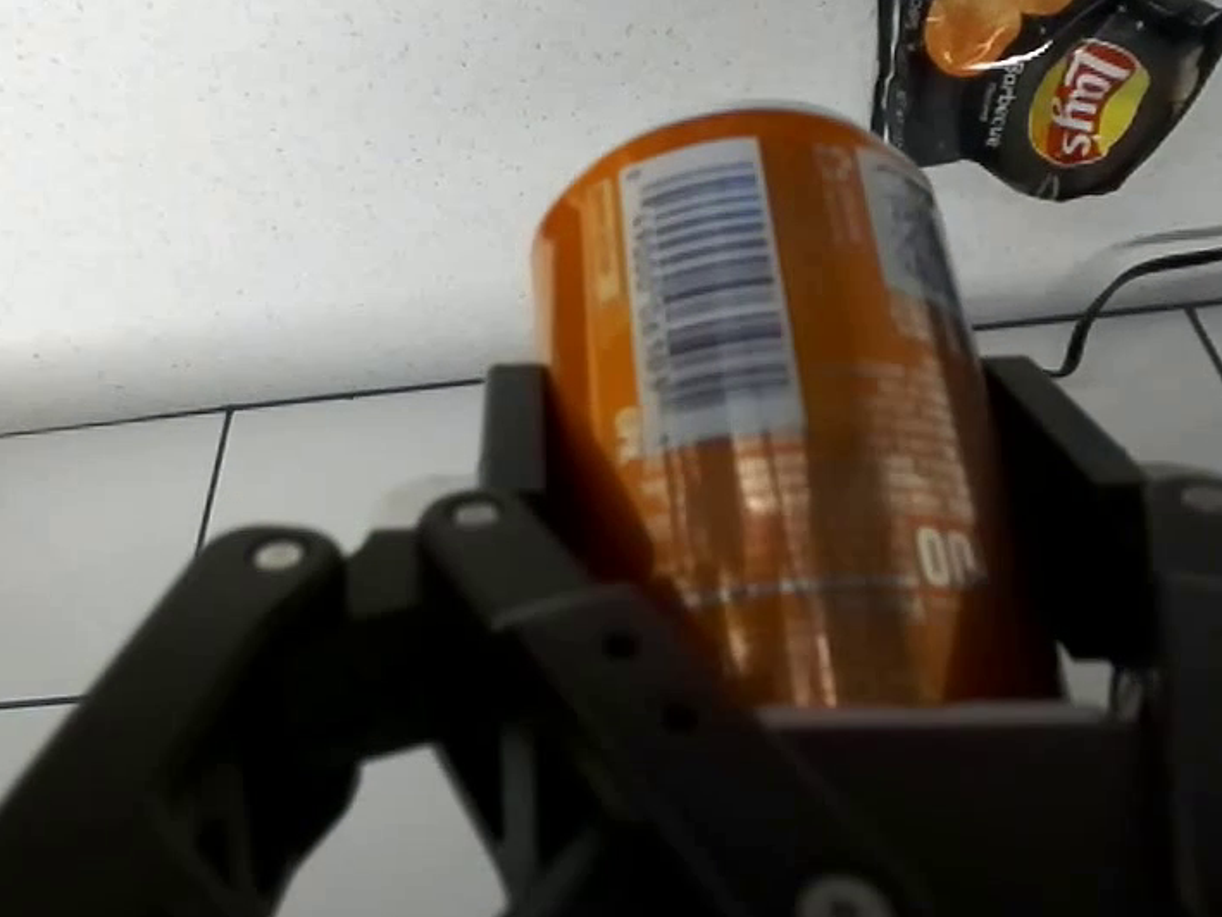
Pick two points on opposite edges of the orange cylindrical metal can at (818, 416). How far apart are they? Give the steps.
Physical span ≈ 4.7 cm
Edge pixels: (577, 475), (975, 378)
Span in pixels = sqrt((975 - 577)^2 + (475 - 378)^2) = 410 px
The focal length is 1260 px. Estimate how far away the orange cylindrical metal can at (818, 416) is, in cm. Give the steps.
Distance = focal length * physical span / span in pixels = 1260 * 4.7 / 410 = 14.4 cm
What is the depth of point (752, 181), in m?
0.151
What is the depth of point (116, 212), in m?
0.718
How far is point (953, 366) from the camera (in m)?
0.143
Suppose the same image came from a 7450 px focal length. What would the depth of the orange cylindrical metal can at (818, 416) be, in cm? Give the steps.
Distance = focal length * physical span / span in pixels = 7450 * 4.7 / 410 = 85.4 cm
